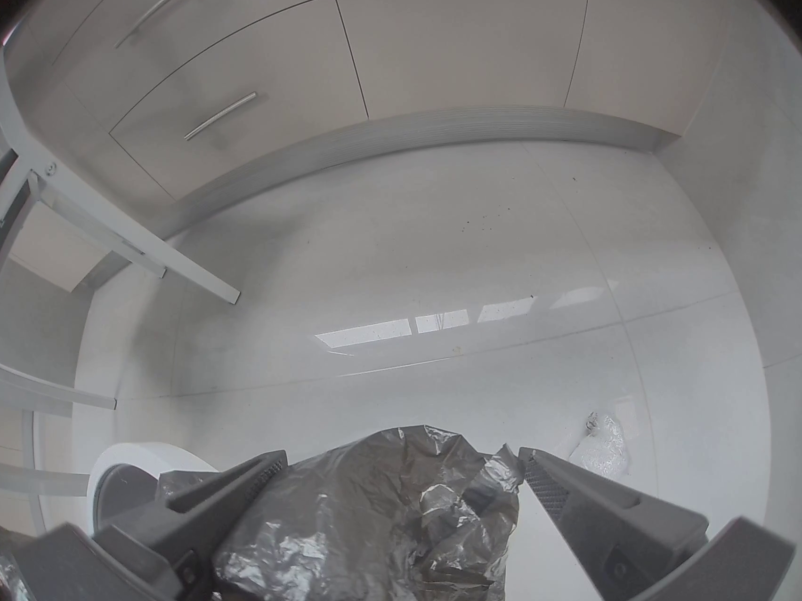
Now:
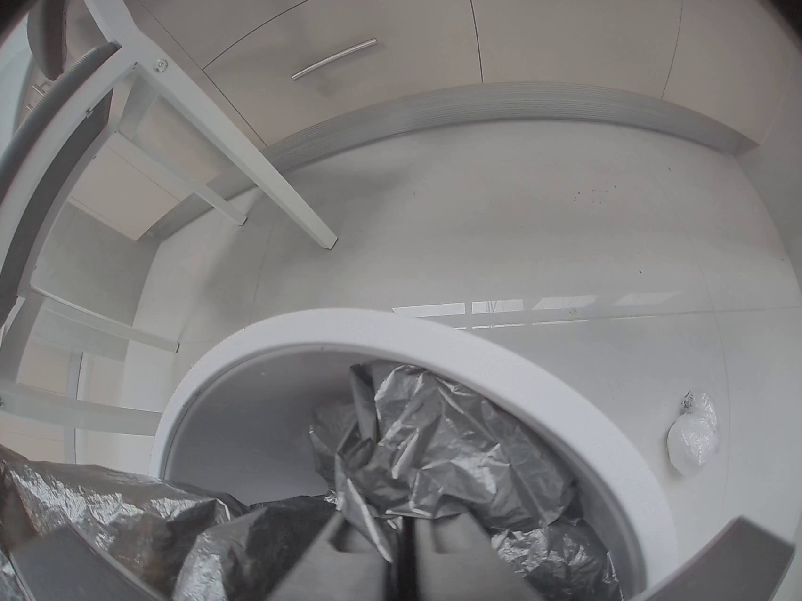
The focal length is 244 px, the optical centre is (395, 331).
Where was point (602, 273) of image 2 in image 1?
[487, 303]
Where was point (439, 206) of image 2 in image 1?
[330, 252]
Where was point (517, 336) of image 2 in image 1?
[400, 379]
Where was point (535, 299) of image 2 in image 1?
[417, 340]
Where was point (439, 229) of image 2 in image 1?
[328, 277]
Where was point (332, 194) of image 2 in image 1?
[238, 244]
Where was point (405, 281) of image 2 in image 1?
[298, 333]
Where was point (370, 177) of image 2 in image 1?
[271, 225]
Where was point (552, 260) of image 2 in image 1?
[434, 298]
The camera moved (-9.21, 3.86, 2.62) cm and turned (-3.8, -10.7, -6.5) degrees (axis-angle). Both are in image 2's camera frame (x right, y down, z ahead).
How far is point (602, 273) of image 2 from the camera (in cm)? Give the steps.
Same point in image 1: (487, 303)
Lens distortion: too large to triangulate
Estimated depth ≈ 26.6 cm
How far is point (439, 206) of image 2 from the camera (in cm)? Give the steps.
Same point in image 1: (330, 252)
Lens distortion: too large to triangulate
Estimated depth ≈ 37.1 cm
